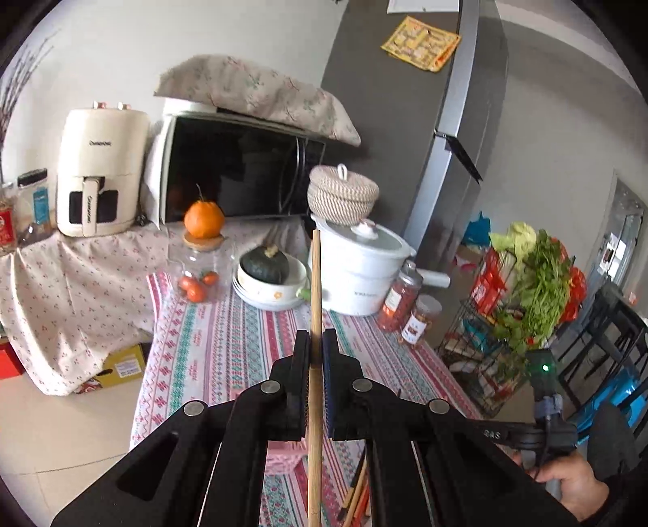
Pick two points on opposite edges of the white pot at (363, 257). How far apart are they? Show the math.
Real size ≈ 22.5 cm
Edge pixels: (357, 315), (365, 220)
Apparent size = sqrt((365 - 357)^2 + (315 - 220)^2) = 95 px
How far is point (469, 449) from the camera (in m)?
0.04
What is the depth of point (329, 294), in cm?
56.3
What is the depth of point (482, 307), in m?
0.56
